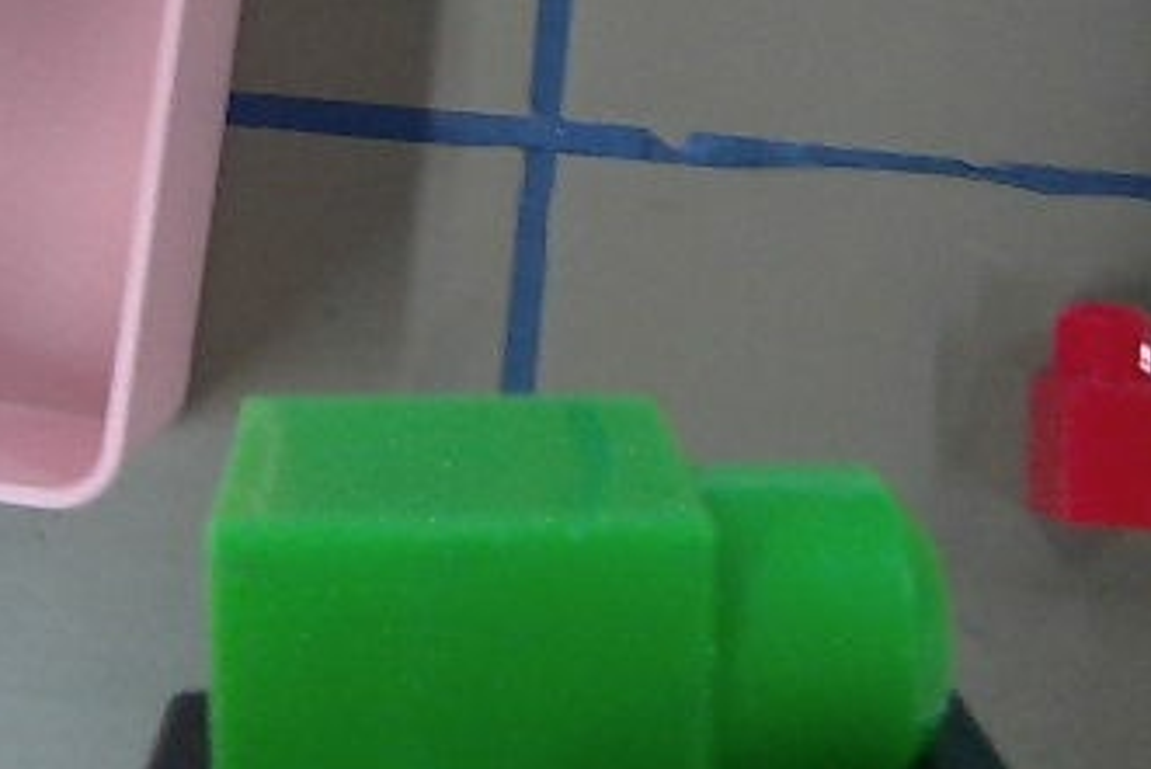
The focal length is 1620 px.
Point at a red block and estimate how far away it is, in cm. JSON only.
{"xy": [1104, 405], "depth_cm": 41.6}
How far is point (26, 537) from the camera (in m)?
0.464
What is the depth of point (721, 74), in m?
0.462
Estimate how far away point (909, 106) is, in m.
0.458
